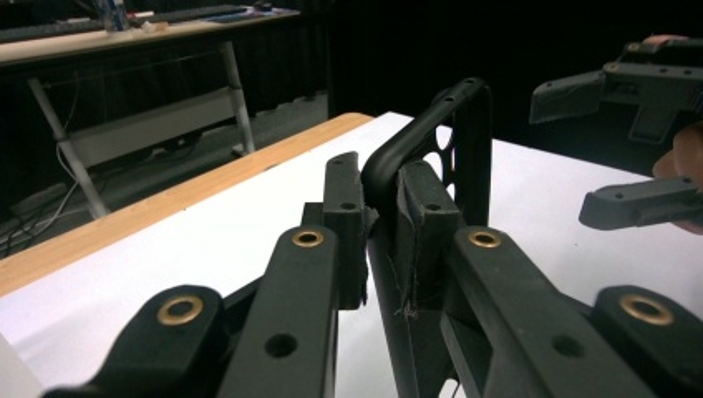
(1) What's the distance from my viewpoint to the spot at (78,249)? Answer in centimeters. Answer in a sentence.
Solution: The range from the camera to the spot at (78,249) is 40.2 centimeters.
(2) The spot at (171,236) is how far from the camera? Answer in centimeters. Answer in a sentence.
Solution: Along the camera's viewing axis, the spot at (171,236) is 38.7 centimeters out.
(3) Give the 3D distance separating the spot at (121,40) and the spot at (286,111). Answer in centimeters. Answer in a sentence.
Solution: As the crow flies, the spot at (121,40) to the spot at (286,111) is 150.0 centimeters.
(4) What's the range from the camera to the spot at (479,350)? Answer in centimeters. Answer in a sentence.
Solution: Measured from the camera, the spot at (479,350) is 7.1 centimeters away.
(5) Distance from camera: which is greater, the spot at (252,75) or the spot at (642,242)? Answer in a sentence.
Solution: Between the spot at (252,75) and the spot at (642,242), the more distant from the lens is the spot at (252,75).
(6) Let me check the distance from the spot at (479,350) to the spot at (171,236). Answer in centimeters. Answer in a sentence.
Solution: The distance from the spot at (479,350) to the spot at (171,236) is 38.4 centimeters.
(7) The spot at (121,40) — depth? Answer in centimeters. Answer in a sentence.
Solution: The spot at (121,40) is at a depth of 100.3 centimeters.
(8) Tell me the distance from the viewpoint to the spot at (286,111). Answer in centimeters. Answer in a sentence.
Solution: From the lens, the spot at (286,111) is about 248.2 centimeters away.
